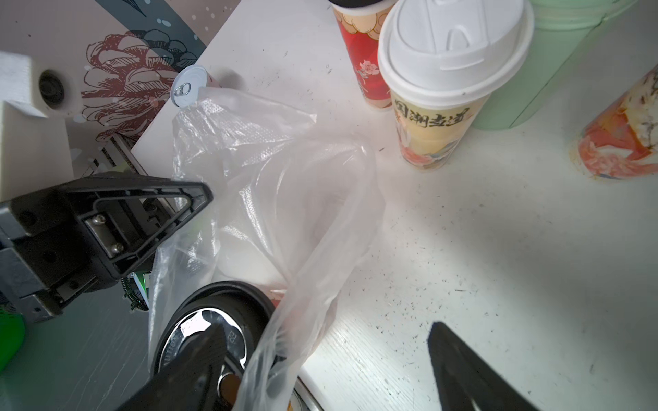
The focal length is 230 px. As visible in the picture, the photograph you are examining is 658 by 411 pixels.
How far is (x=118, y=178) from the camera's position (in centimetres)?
16.2

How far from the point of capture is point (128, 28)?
437 millimetres

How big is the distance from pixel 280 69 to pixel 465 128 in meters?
0.334

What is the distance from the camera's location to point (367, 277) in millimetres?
295

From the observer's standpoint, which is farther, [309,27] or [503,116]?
[309,27]

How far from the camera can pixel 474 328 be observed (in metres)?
0.251

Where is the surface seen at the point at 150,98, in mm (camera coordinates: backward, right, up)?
(-523, -400, 222)

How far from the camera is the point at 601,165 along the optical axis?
0.223 m

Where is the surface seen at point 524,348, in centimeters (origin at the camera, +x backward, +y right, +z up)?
(-23.6, 20.2, -13.9)

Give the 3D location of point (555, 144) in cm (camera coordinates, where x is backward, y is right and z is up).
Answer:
(-26.5, 26.3, 6.3)

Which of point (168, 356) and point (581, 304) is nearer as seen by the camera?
point (168, 356)

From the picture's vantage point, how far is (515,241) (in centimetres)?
25.6

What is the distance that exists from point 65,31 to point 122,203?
44.6 cm

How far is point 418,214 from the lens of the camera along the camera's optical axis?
0.958 feet

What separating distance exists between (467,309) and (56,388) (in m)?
0.671

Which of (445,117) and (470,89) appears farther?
(445,117)

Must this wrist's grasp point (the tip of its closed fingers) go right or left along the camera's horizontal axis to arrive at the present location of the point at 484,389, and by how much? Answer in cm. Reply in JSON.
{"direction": "right", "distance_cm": 4.3}

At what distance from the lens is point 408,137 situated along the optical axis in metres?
0.223

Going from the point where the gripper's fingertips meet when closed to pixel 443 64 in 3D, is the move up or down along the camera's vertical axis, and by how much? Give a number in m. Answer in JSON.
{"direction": "up", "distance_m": 0.125}

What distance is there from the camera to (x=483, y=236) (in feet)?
0.875

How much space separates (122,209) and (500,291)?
357 millimetres

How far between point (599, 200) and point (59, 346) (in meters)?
0.833

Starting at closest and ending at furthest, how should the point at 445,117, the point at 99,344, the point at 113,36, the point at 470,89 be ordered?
the point at 470,89, the point at 445,117, the point at 99,344, the point at 113,36

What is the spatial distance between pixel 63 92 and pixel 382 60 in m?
0.213

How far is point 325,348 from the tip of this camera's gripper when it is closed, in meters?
0.230

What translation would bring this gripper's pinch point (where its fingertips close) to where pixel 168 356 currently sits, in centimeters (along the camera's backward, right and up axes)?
(-5.6, -10.5, -4.3)

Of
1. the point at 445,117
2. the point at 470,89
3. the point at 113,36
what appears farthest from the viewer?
the point at 113,36
